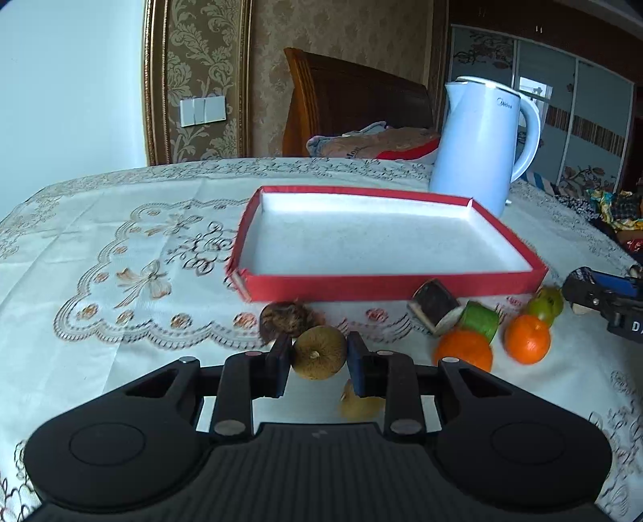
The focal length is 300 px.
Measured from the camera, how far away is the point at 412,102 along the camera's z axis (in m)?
2.001

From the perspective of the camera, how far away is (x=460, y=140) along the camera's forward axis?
0.423 metres

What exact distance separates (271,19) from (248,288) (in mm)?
1232

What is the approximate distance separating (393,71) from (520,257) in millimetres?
2069

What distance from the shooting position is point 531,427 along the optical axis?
0.165ft

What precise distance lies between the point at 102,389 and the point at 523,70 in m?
3.990

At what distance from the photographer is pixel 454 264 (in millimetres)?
313

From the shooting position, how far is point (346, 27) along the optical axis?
4.077 ft

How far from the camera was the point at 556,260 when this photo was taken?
346 mm

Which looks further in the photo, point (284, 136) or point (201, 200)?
point (284, 136)

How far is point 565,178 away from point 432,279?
11.871 ft

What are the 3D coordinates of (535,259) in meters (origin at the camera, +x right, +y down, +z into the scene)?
(0.250, -0.009, 0.281)

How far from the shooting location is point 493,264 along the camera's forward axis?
1.046 feet

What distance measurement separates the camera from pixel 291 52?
1.026m

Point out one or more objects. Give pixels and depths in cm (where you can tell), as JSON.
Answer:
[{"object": "water chestnut", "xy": [285, 320]}, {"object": "white electric kettle", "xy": [480, 140], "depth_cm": 40.3}, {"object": "small brown round fruit", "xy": [319, 352], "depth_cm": 13.5}, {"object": "wooden chair", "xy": [353, 100], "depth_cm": 137.8}, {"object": "red tray", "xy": [386, 281], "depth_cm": 23.7}]

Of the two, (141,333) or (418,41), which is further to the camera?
(418,41)

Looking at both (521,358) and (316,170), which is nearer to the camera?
(521,358)

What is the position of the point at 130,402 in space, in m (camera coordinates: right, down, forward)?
(-0.048, 0.035, 0.061)
